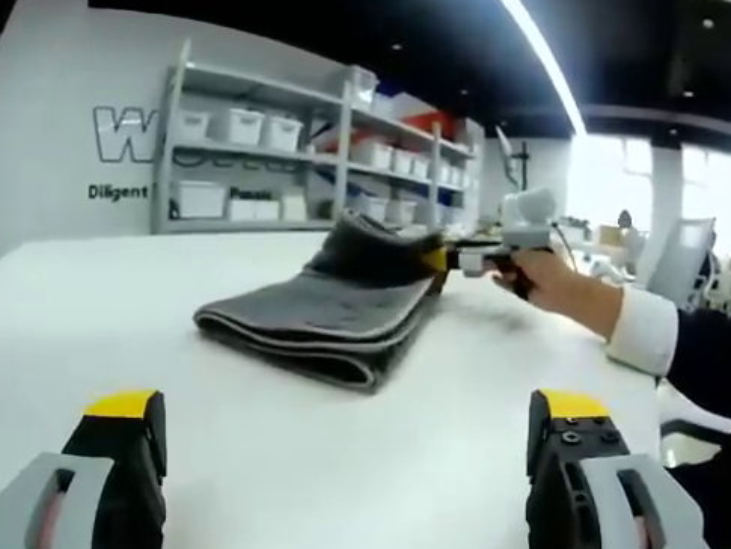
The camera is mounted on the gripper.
Is point (333, 483) nearer the camera than the white table seen at (82, 331) is? (yes/no) yes
Is point (413, 68) nearer the camera than point (440, 379) is? (yes/no) no
Is point (140, 65) nearer the camera than point (367, 332) is? (yes/no) no
